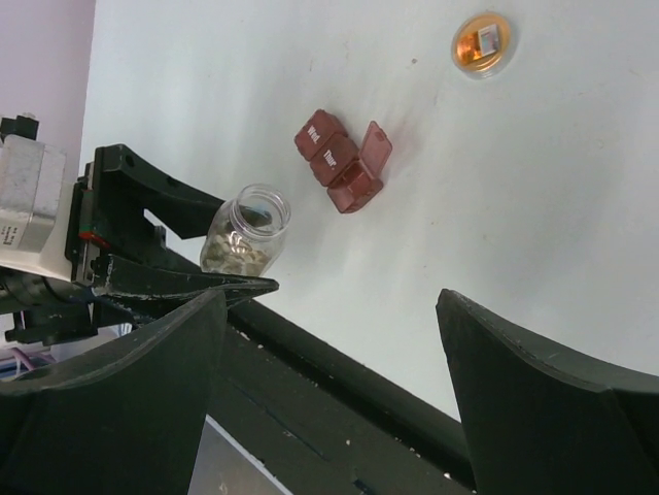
- How far ahead, along the approach direction, is the round cap near (x=482, y=43) from the gripper fingers? Round it. Spell it out.
- Nineteen centimetres.
- Which way is the round cap near (x=482, y=43) from the fingertips, left or right, and how far? Round it. Spell it out.
- Ten centimetres right.
